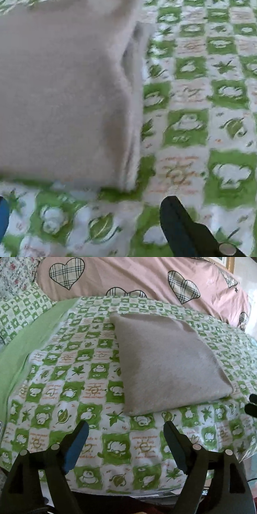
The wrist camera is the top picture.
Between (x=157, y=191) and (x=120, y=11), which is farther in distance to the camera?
(x=120, y=11)

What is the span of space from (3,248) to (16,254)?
0.50 inches

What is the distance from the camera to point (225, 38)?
0.30 m

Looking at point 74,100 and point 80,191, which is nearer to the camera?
point 80,191

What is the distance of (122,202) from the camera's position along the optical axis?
172 millimetres

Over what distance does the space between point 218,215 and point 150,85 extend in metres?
0.16

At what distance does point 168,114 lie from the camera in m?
0.23

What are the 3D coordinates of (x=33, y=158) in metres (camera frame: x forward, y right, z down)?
(0.178, -0.073, 0.023)

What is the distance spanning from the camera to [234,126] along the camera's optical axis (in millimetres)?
194

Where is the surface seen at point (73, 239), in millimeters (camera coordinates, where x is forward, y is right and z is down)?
(160, -37, 80)

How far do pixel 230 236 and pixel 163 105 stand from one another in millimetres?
139

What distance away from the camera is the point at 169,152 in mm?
192

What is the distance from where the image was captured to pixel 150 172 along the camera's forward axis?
0.608 ft

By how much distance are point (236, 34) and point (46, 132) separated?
27.7 centimetres

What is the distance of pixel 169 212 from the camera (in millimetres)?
104

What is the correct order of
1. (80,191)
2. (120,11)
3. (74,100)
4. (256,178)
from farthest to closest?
(120,11) > (74,100) > (80,191) > (256,178)

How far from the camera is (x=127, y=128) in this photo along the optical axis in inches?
7.20

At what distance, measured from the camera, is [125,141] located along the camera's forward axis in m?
0.18

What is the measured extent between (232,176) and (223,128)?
0.05 meters

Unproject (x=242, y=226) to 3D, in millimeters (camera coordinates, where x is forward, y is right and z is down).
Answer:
(138, 76, 61)

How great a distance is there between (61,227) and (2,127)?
3.93 inches

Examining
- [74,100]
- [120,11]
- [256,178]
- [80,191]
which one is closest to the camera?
[256,178]
